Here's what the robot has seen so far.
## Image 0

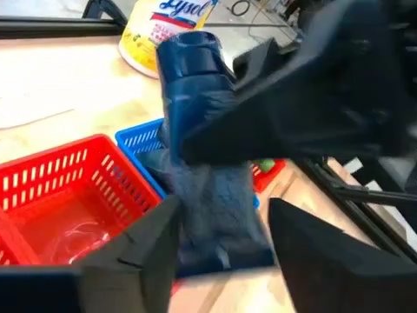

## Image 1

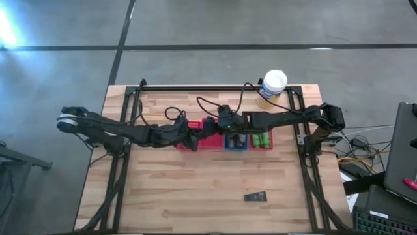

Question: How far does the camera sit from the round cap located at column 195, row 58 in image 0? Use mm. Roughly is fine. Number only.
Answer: 120

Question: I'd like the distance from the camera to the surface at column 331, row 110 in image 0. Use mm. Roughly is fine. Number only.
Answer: 108

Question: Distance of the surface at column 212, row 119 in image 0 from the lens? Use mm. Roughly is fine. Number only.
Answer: 107

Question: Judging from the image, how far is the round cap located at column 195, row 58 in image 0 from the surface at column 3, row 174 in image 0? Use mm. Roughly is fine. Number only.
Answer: 173

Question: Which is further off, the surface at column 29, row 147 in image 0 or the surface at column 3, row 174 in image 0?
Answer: surface at column 29, row 147 in image 0

